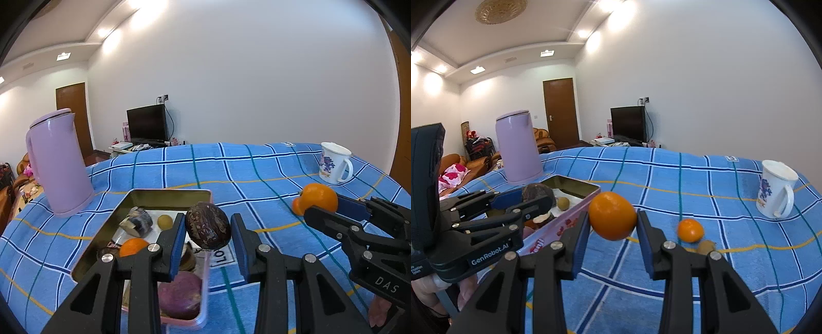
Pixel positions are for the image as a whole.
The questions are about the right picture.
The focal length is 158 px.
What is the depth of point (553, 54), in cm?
312.1
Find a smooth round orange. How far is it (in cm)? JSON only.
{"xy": [612, 215], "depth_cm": 10.4}
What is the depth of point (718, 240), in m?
0.184
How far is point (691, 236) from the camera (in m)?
0.188
